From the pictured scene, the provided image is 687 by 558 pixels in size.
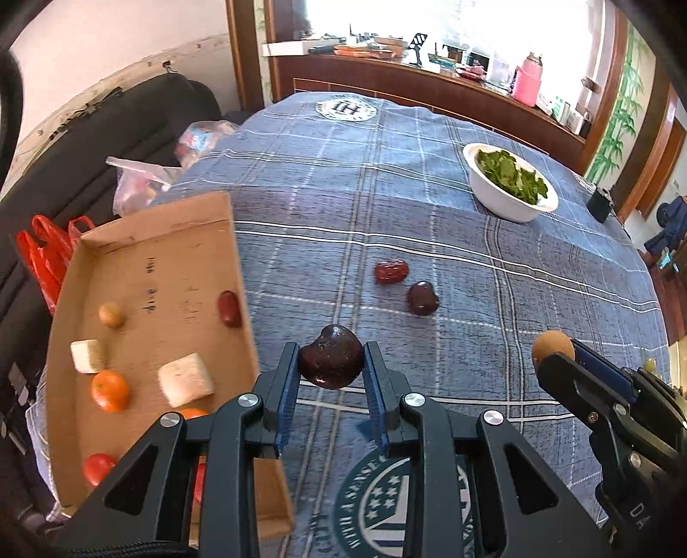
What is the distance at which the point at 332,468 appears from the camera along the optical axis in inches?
5.76

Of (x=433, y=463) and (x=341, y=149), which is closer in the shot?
(x=433, y=463)

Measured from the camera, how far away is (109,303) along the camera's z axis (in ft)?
0.59

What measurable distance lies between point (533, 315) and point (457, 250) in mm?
109

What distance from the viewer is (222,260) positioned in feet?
0.79

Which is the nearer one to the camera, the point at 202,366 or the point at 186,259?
the point at 202,366

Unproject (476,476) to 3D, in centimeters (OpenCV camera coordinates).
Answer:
(4.3, 5.7, 5.3)

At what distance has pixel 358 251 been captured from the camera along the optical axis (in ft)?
0.83

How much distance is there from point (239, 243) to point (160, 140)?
3.100 feet

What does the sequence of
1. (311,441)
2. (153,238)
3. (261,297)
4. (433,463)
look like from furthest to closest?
(153,238) > (261,297) > (311,441) > (433,463)

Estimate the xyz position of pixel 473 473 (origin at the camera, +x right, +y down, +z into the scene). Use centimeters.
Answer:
(4.3, 5.8, 5.5)

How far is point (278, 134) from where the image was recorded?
396 mm

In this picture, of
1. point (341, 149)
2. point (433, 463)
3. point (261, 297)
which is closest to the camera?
point (433, 463)

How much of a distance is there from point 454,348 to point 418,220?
0.14m

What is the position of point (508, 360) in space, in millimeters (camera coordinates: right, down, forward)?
(156, 69, 186)

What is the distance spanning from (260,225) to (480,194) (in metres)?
0.27

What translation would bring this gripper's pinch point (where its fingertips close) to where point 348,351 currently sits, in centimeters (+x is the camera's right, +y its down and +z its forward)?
(0.8, -0.5, -2.0)

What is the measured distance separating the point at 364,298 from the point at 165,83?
1.18 m

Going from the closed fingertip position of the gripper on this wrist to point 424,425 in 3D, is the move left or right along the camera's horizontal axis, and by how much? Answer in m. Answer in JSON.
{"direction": "right", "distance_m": 0.028}

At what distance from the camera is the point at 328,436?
0.525ft

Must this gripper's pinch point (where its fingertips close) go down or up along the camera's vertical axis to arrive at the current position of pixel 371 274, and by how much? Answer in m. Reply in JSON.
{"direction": "up", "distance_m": 0.042}

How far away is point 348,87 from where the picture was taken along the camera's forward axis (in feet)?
2.41

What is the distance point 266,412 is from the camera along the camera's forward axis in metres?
0.07

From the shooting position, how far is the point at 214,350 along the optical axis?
0.621ft

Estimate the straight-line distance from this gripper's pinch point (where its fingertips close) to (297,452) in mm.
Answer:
88

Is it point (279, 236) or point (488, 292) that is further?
point (279, 236)

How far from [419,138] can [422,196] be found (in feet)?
0.61
